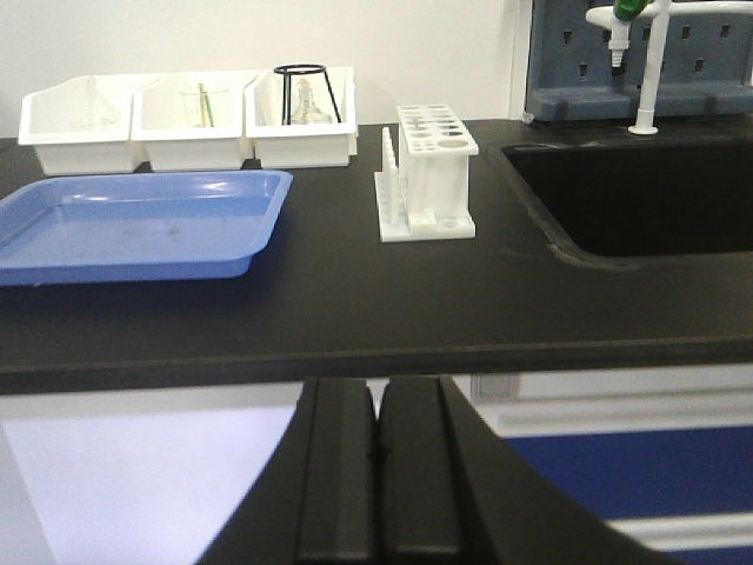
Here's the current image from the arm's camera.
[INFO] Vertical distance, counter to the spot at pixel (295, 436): 7 inches
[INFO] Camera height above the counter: 10 inches
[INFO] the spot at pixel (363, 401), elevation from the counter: 7 inches
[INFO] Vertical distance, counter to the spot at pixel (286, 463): 7 inches
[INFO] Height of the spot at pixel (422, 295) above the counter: 0 inches
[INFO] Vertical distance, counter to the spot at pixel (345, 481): 7 inches
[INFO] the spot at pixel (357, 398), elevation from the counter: 7 inches
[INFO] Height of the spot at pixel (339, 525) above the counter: 8 inches
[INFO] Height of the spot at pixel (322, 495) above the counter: 7 inches
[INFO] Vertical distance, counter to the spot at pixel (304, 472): 7 inches
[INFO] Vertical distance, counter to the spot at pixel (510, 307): 0 inches
